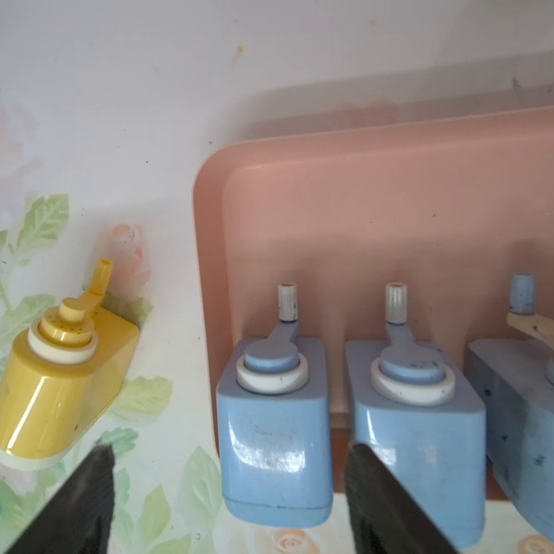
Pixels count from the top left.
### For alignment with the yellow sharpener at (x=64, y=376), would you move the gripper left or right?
The yellow sharpener at (x=64, y=376) is positioned to the gripper's left.

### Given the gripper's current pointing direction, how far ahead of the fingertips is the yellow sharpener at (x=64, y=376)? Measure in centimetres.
The approach-axis offset between the TCP and the yellow sharpener at (x=64, y=376) is 8.2 centimetres.

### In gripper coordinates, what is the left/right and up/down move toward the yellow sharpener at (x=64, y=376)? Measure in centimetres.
To center the yellow sharpener at (x=64, y=376) on the tool axis, the gripper moves 8.5 centimetres to the left and 5.5 centimetres down.

